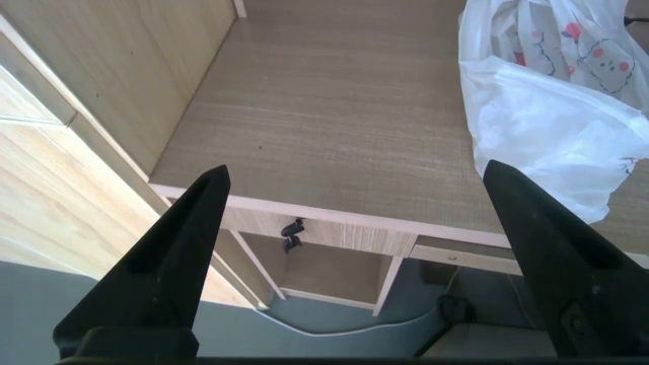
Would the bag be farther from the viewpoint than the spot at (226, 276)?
No.
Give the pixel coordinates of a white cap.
No white cap visible.
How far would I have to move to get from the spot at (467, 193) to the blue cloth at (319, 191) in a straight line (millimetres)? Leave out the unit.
No blue cloth in view.
